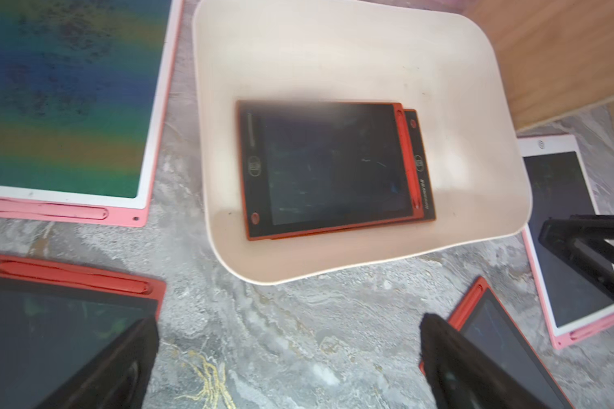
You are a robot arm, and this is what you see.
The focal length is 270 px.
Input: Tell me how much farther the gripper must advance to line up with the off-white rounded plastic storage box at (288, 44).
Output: ~29.9 cm
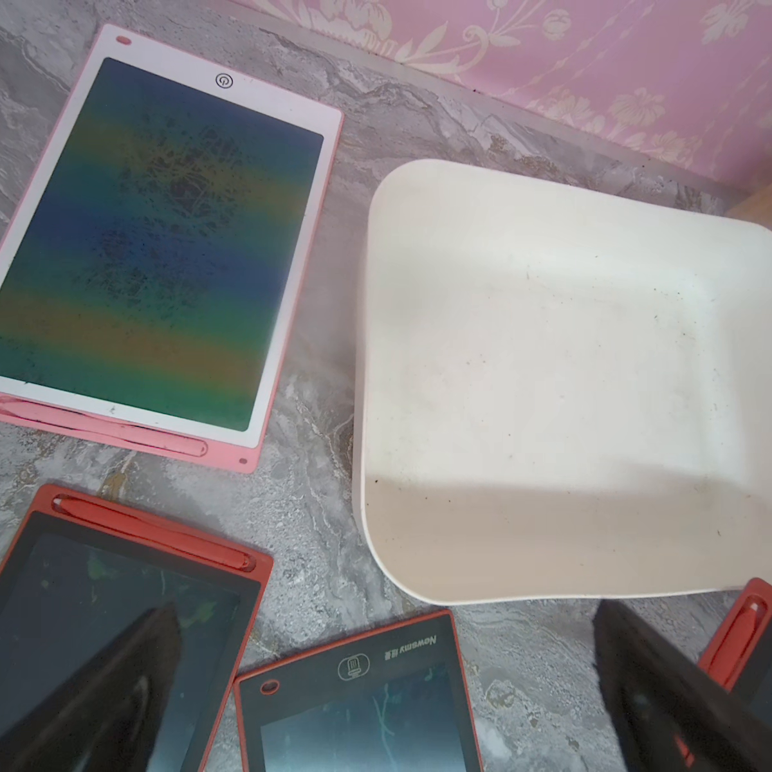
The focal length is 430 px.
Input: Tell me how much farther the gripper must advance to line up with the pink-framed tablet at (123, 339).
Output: ~20.3 cm
